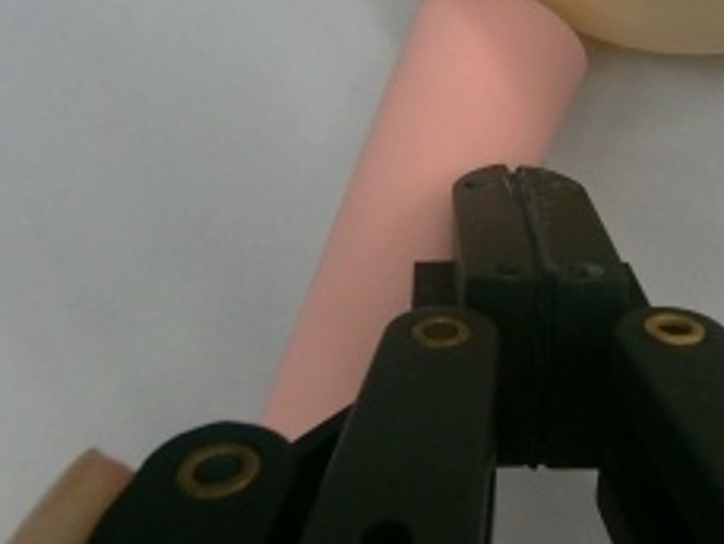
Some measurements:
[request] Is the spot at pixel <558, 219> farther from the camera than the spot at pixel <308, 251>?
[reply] No.
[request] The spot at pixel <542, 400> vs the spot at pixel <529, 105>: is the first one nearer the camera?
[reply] Yes.
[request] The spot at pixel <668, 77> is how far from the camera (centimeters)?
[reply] ~12.4 centimeters.
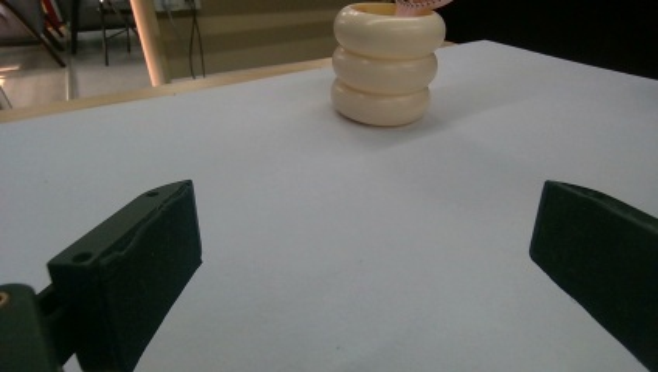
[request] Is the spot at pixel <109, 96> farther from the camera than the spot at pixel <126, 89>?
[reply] No.
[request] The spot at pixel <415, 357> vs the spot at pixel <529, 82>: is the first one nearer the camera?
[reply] Yes.
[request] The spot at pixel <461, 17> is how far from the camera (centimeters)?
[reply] ~91.4 centimeters.
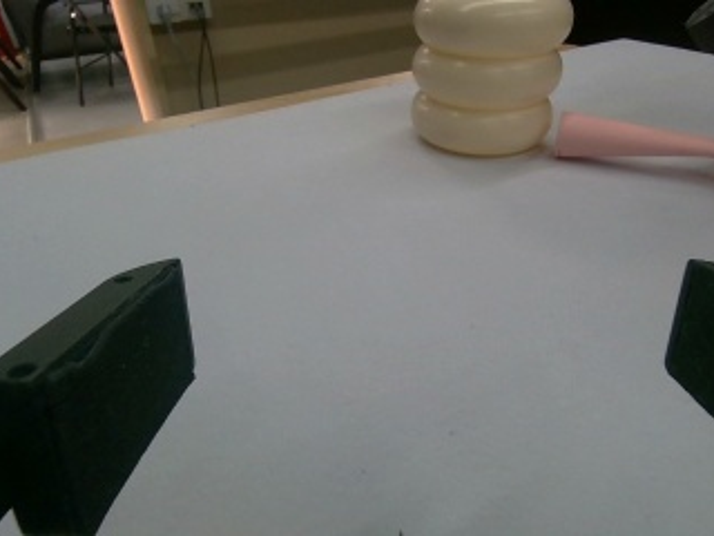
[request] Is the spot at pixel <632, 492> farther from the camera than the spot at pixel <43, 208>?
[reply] No.
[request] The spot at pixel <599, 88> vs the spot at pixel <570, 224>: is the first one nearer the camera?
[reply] No.
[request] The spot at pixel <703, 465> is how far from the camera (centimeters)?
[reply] ~14.5 centimeters.
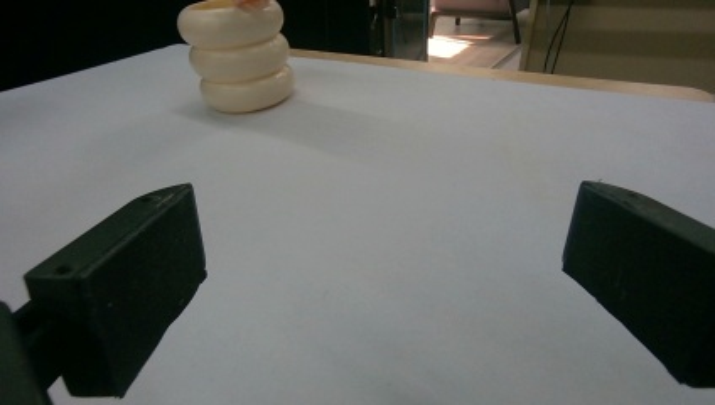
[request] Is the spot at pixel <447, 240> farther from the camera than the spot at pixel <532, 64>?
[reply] No.
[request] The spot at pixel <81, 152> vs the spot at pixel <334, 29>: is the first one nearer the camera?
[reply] Yes.
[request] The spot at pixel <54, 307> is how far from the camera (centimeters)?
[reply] ~5.5 centimeters.
